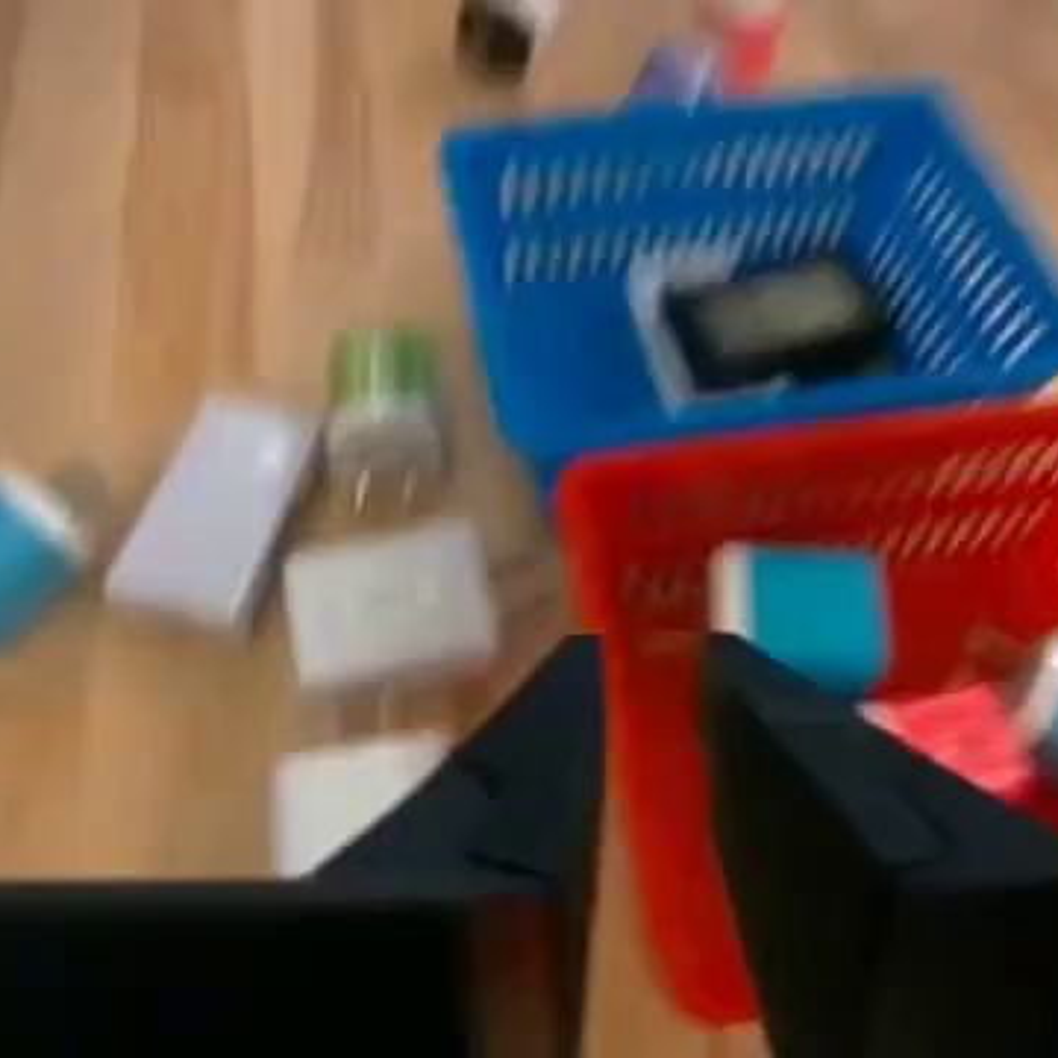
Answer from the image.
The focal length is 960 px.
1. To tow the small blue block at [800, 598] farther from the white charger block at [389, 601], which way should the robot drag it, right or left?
Right
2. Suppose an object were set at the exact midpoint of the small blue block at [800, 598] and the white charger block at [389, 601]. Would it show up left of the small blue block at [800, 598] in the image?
Yes
